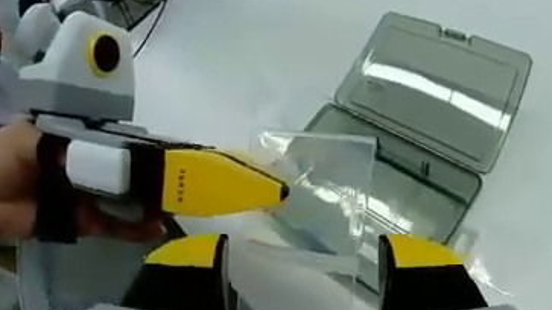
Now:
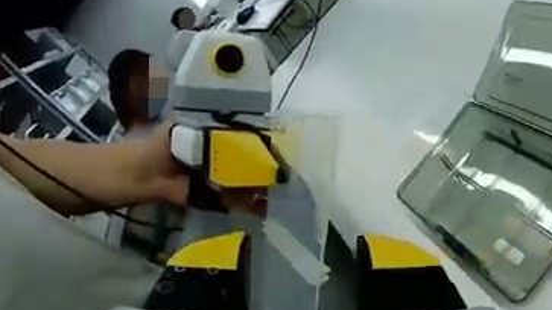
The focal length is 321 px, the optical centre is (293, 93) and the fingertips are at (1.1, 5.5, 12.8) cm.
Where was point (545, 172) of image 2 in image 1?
[407, 180]
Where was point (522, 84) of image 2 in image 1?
[386, 93]
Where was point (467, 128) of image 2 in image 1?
[324, 129]
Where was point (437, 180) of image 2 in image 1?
[289, 177]
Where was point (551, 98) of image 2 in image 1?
[417, 110]
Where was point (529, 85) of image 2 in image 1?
[394, 96]
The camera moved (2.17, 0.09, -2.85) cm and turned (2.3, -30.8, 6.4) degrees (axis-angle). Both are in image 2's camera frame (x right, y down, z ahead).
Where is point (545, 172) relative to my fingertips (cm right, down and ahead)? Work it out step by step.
Match in image 1: (407, 180)
Lens distortion: too large to triangulate
Depth ≈ 21.2 cm
Right of the camera ≈ 22.1 cm
Down from the camera ≈ 7.0 cm
From the fingertips = (right, down, depth) − fingertips = (22.1, 7.0, 21.2) − (1.1, 5.5, 12.8) = (21.0, 1.5, 8.4) cm
Between the fingers? no
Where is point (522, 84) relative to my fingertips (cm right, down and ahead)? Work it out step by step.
Match in image 1: (386, 93)
Lens distortion: too large to triangulate
Depth ≈ 24.4 cm
Right of the camera ≈ 21.3 cm
Down from the camera ≈ -0.9 cm
From the fingertips = (right, down, depth) − fingertips = (21.3, -0.9, 24.4) − (1.1, 5.5, 12.8) = (20.2, -6.4, 11.6) cm
Between the fingers? no
